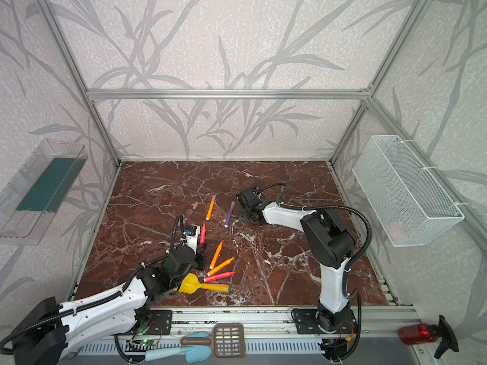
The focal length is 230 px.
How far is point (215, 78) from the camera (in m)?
0.942
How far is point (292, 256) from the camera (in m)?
0.904
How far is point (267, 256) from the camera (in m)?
0.902
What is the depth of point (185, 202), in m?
1.071
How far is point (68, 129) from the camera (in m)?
0.885
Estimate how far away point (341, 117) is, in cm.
108.7
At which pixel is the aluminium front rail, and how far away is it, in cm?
(394, 331), 74.0 cm
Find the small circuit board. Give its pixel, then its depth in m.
(147, 341), 0.718 m
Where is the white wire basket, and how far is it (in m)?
(405, 214), 0.785 m
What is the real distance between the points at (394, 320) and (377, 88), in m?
0.869
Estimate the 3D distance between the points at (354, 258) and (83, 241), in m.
0.997
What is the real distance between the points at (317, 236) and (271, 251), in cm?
41.9
